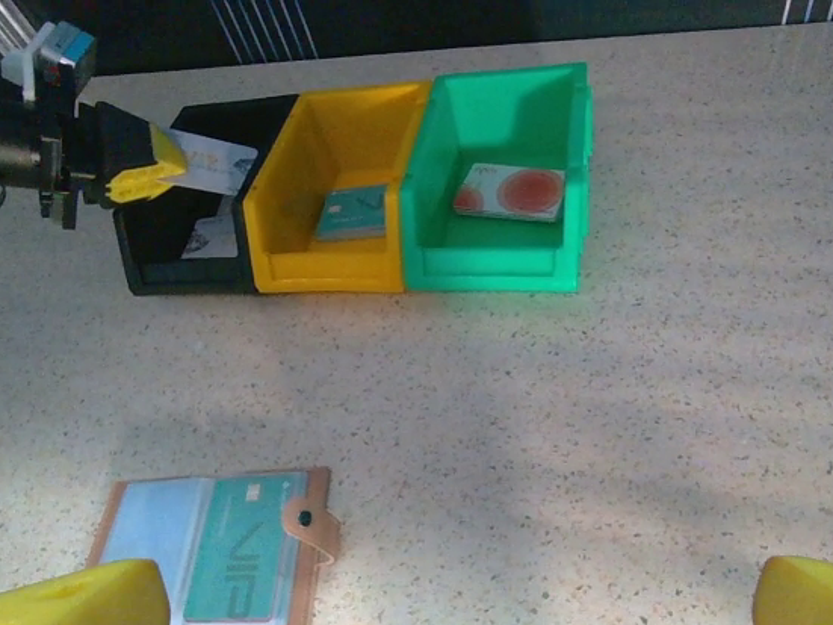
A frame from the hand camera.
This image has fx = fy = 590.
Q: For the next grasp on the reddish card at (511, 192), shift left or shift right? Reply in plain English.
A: The lateral correction needed for the reddish card at (511, 192) is to the right.
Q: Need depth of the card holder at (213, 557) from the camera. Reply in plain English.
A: The z-distance from the camera to the card holder at (213, 557) is 356 millimetres.
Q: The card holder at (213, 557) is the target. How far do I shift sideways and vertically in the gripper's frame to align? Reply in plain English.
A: To center the card holder at (213, 557) on the tool axis, the gripper moves 145 millimetres left and 188 millimetres down.
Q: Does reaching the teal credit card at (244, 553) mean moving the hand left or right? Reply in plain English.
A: Measured against the claw, the teal credit card at (244, 553) lies left.
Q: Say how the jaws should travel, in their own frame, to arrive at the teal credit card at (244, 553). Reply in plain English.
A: Measured from the fingertips in the tool frame, the teal credit card at (244, 553) lies 126 millimetres left, 183 millimetres down and 200 millimetres forward.
